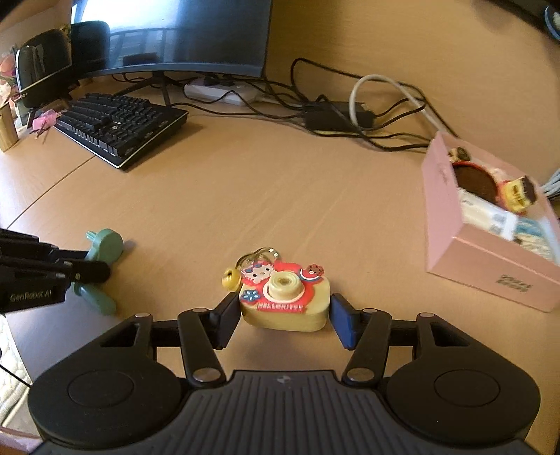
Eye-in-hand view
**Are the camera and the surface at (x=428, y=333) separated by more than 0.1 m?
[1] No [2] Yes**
[1]

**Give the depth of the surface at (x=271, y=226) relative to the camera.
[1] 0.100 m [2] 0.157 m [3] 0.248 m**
[3]

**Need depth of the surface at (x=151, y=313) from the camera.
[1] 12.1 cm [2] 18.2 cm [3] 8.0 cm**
[2]

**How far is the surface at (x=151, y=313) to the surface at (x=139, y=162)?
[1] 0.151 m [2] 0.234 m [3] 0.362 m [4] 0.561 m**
[2]

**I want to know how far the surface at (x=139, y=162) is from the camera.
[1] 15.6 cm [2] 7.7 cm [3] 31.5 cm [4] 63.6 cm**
[3]

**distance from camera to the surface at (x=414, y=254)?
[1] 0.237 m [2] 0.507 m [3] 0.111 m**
[1]

